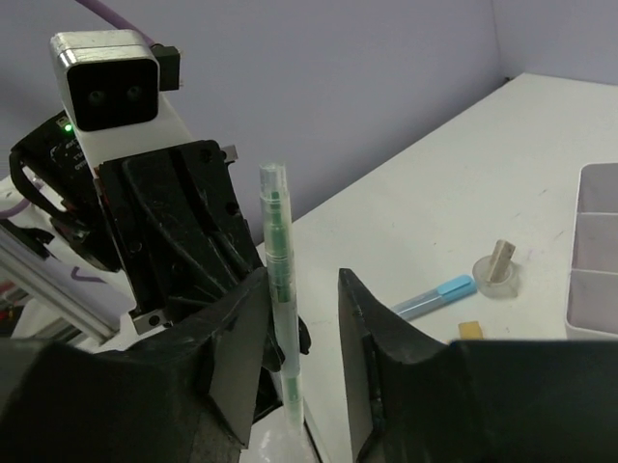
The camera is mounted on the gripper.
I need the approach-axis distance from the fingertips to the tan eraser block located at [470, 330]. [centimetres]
10 cm
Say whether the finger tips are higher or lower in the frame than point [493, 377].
higher
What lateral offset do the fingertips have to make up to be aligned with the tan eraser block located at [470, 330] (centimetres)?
right: 18 cm
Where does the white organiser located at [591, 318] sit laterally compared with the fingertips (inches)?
right: 10 in
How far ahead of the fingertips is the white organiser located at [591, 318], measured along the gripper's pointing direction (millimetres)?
82 mm
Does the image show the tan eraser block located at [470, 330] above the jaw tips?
no
